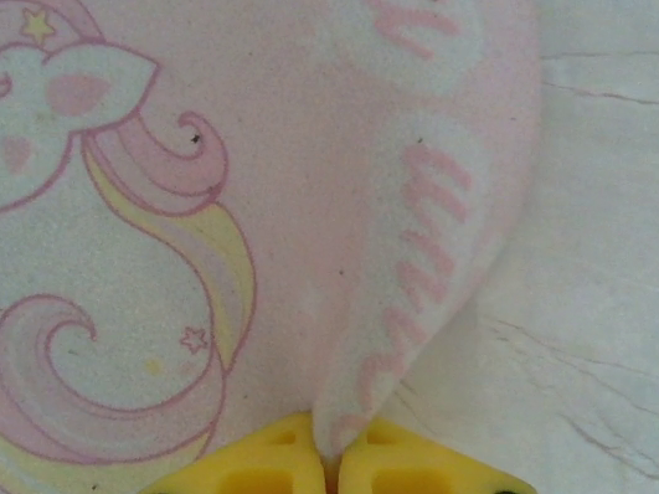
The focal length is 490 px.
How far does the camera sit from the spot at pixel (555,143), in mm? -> 90 millimeters
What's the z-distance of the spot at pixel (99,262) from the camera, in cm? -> 9.7 centimeters
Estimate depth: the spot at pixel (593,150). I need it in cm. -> 9.0 centimeters
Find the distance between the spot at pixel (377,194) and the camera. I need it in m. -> 0.089 meters
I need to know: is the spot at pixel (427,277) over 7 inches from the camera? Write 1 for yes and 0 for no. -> 0
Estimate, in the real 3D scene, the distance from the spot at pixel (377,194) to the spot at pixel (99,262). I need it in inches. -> 2.2 inches
